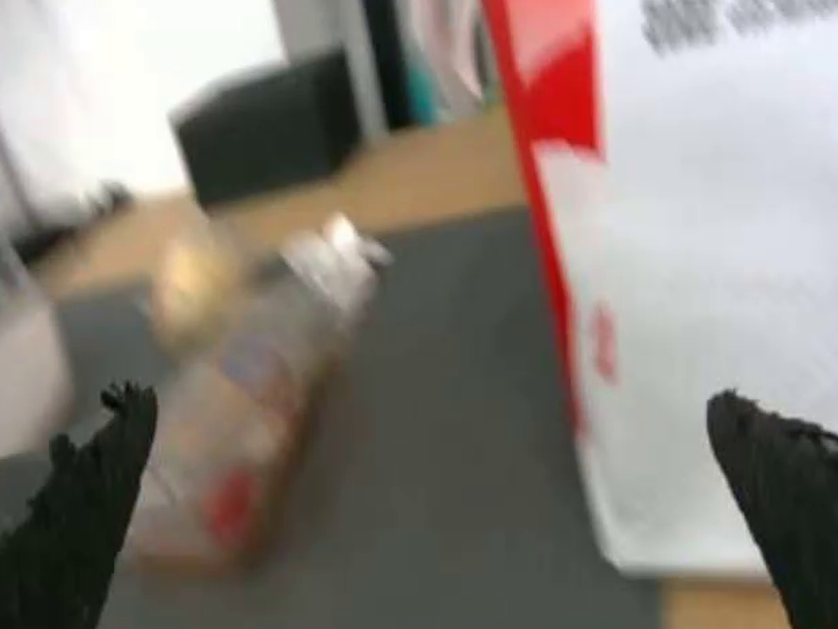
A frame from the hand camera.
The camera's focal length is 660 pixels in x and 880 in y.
[request] I'd like the distance from the camera to the black box.
[reply] 78.8 centimeters
